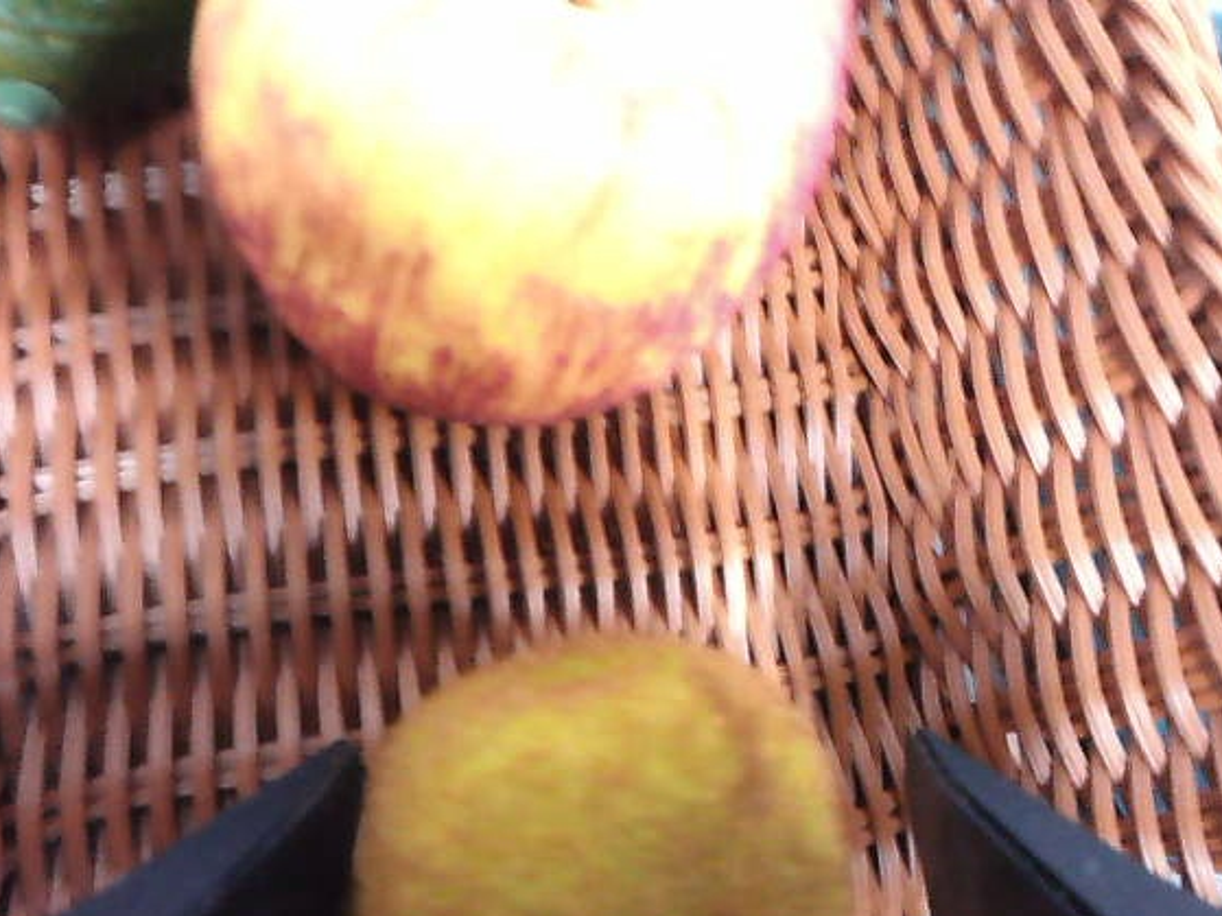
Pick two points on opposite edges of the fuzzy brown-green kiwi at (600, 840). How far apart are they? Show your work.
Actual size ≈ 4.9 cm
Opposite edges: (357, 840), (851, 840)
Size in the image = 851 − 357 = 494 px
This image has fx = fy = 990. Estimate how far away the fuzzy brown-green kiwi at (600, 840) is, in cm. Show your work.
Depth = focal length × actual size ÷ size in the image = 990 × 4.9 ÷ 494 = 9.8 cm
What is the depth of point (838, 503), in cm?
16.0
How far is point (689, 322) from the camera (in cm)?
11.0
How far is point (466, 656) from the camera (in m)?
0.143
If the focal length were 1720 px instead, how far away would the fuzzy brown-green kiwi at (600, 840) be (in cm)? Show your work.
Depth = focal length × actual size ÷ size in the image = 1720 × 4.9 ÷ 494 = 17.1 cm
